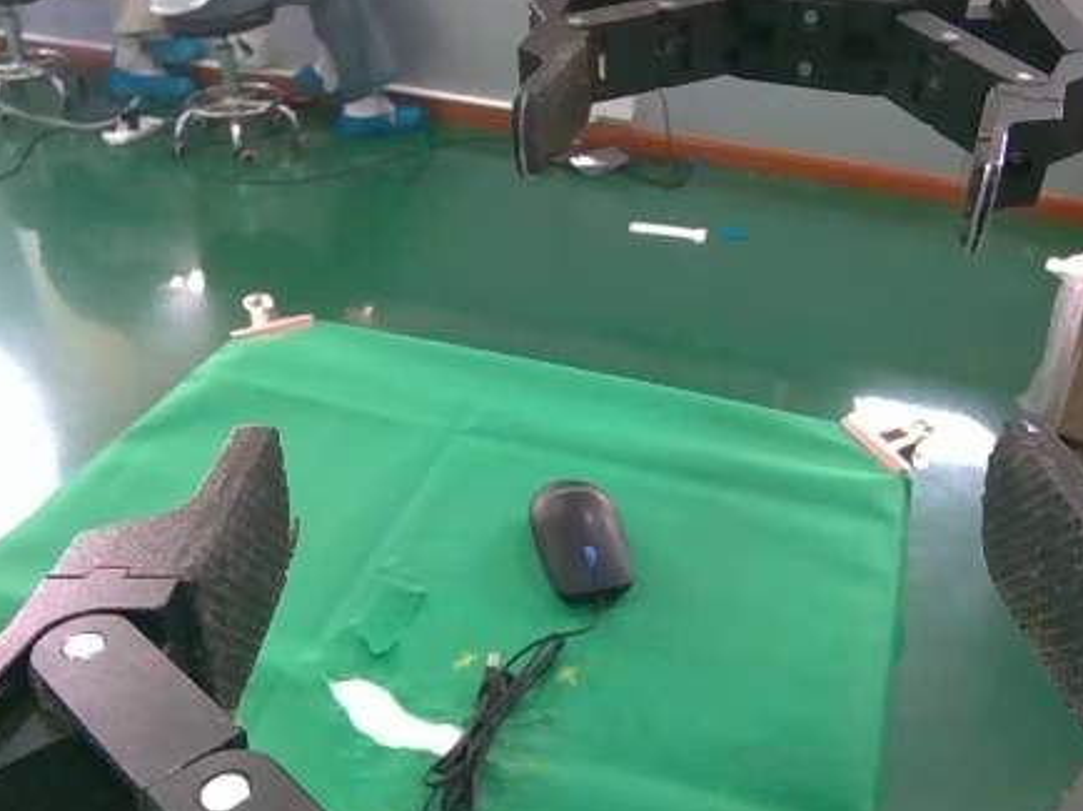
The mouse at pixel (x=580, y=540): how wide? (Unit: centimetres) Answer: 5.8 cm
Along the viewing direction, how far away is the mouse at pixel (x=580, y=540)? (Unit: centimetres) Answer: 71.7 cm
